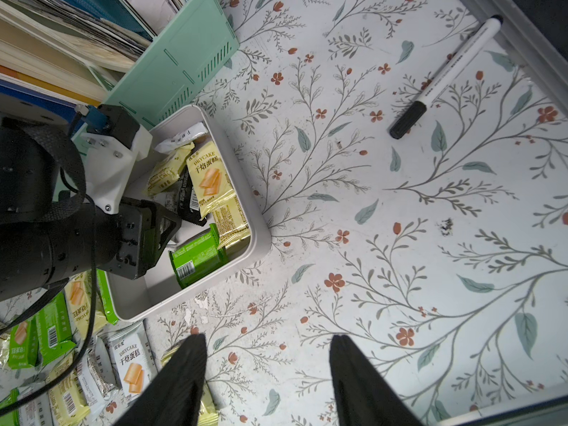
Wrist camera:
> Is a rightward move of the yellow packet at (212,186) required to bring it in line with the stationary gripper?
Yep
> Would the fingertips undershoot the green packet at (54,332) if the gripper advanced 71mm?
Yep
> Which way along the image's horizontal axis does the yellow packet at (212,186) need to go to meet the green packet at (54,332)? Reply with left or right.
Left
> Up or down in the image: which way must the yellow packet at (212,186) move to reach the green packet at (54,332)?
Down
